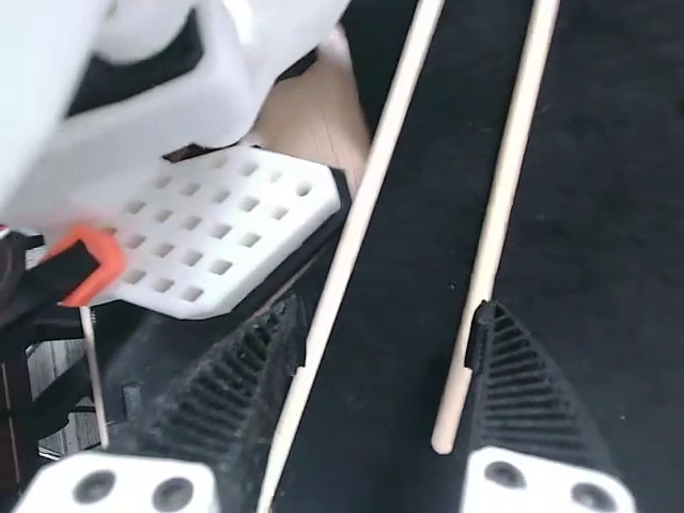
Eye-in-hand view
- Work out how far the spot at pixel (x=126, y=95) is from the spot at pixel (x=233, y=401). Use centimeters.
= 6.2
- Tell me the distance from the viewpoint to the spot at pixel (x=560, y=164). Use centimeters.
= 14.1
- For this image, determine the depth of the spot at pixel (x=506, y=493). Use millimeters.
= 72
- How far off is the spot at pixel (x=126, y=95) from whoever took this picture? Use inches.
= 3.7
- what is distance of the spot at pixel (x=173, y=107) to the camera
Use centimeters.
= 9.8
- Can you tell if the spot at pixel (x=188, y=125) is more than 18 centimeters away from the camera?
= no
